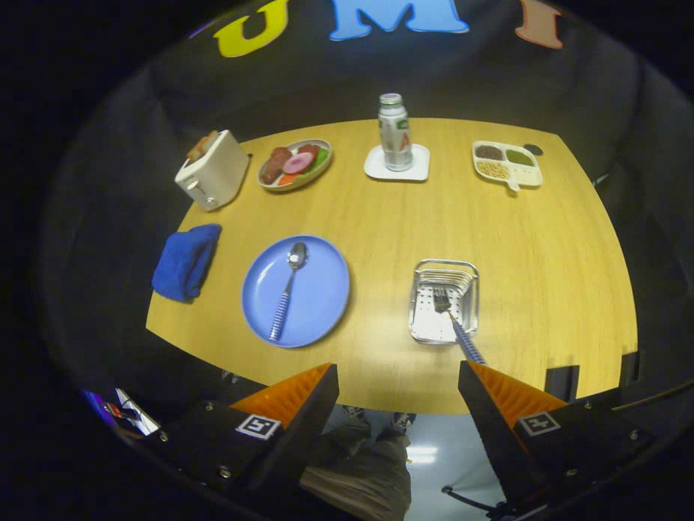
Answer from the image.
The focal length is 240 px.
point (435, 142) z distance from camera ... 535 millimetres
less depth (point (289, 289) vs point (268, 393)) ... Point (268, 393)
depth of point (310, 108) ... 644 millimetres
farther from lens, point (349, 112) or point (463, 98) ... Point (349, 112)
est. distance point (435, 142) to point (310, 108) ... 427 millimetres
